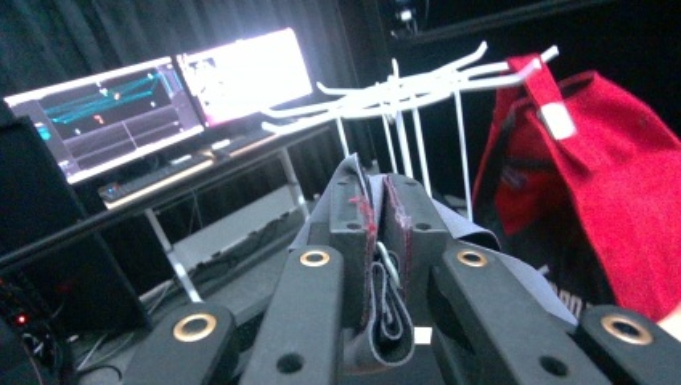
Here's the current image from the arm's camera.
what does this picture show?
a black gripper holds some dark grey fabric in front of a white rack with a red fabric item on it, with a computer desk in the background.
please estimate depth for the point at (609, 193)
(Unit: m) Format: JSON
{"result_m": 0.24}
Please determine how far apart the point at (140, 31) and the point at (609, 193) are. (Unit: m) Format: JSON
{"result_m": 2.21}
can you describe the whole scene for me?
a black gripper in the foreground is pinching a piece of dark greyish fabric, with a white pronged rack just behind it and a bright red fabric item hanging on the right. on the left there's a desk with two lit monitors and a keyboard. the room is dark, with black curtains at the back and some cables on the floor.
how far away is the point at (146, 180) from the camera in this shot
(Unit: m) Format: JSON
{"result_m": 1.43}
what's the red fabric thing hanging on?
it's hanging on a white rack with several prongs.
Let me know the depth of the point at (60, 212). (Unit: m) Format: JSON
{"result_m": 1.36}
